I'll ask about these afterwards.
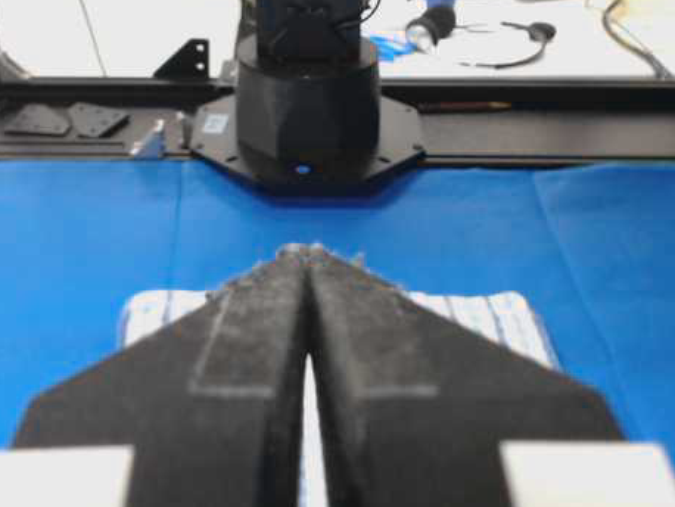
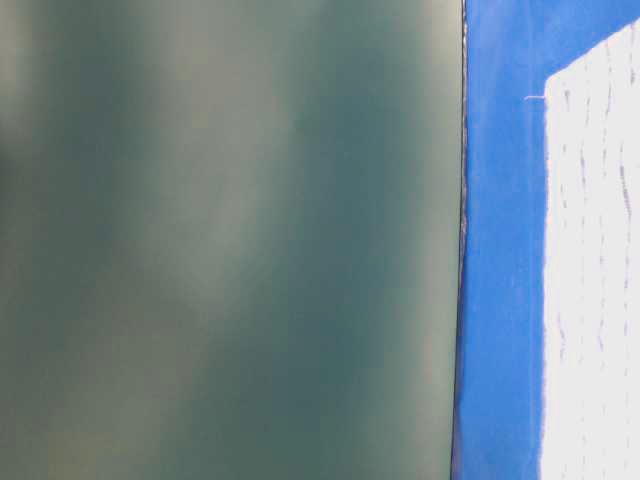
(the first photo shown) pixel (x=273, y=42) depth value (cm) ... 75
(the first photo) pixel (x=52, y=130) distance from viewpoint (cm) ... 88
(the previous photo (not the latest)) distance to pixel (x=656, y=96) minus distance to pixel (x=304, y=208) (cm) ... 19
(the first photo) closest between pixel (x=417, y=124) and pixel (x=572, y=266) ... pixel (x=572, y=266)
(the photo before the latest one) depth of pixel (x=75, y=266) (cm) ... 69
